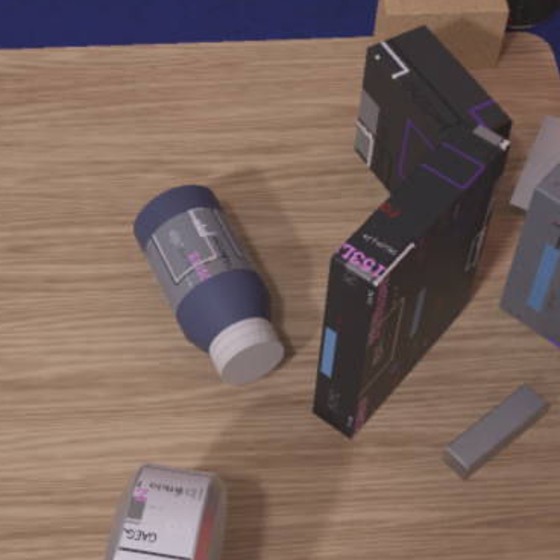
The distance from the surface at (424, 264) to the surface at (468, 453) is 93 mm.
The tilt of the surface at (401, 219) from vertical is 90 degrees.
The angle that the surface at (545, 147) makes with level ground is 0 degrees.
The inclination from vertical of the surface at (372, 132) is 0 degrees.
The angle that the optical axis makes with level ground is 54 degrees.
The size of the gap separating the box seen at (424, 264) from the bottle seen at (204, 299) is 22 mm.
